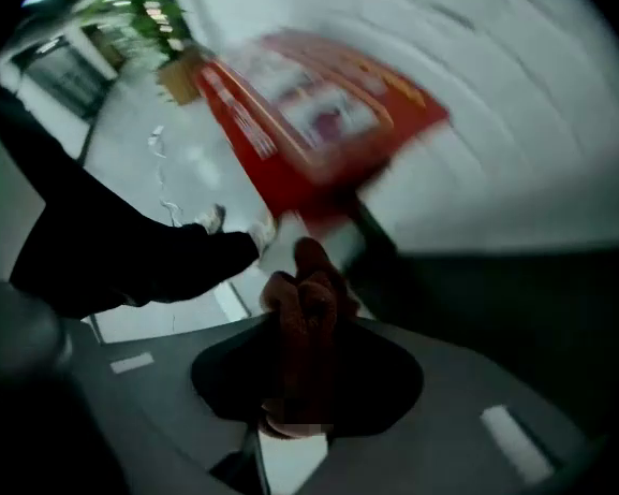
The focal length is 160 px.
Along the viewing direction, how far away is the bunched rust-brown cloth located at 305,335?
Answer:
85 mm or so.
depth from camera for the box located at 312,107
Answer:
Estimated at 118 mm.
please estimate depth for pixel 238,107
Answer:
Its depth is about 132 mm.
